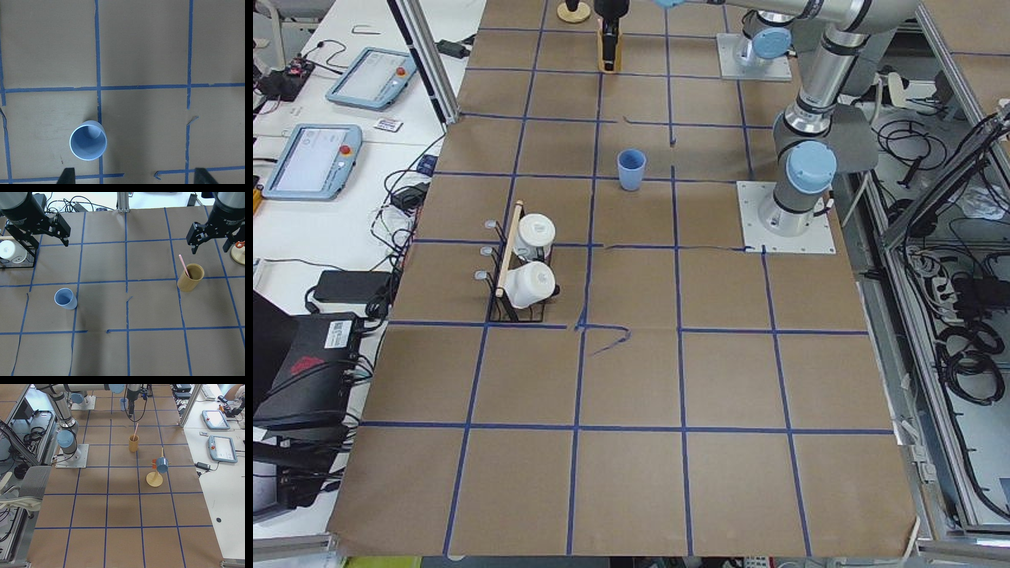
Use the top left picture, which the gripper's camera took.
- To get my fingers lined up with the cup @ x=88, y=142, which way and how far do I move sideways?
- left 9.0 cm
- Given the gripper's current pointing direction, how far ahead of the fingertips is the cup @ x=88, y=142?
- 33.0 cm
